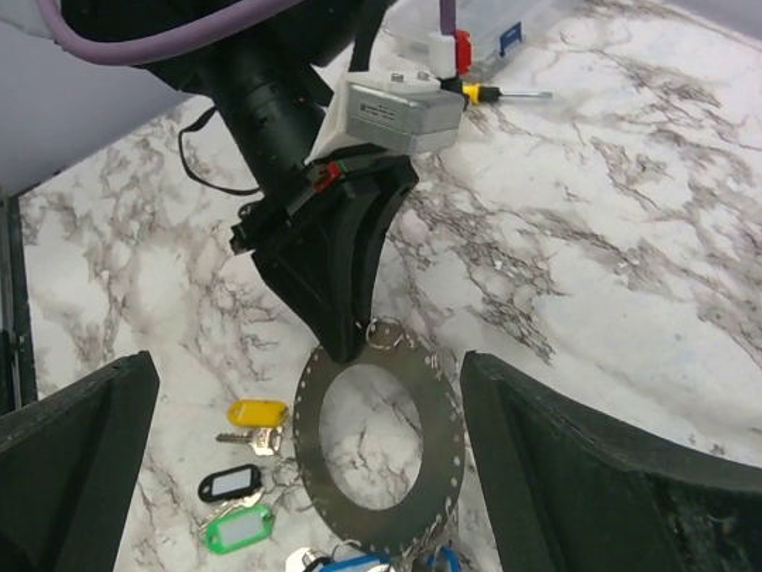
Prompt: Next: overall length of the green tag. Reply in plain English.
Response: Along its longest axis, the green tag measures 2.0 inches.

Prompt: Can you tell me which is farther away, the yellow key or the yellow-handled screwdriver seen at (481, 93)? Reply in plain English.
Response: Comparing the yellow-handled screwdriver seen at (481, 93) and the yellow key, the more distant object is the yellow-handled screwdriver.

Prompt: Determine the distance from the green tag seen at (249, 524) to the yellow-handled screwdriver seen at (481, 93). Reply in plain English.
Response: The distance separating the green tag seen at (249, 524) and the yellow-handled screwdriver seen at (481, 93) is roughly 17.0 inches.

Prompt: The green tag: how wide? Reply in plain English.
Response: The estimated width of the green tag is 0.9 inches.

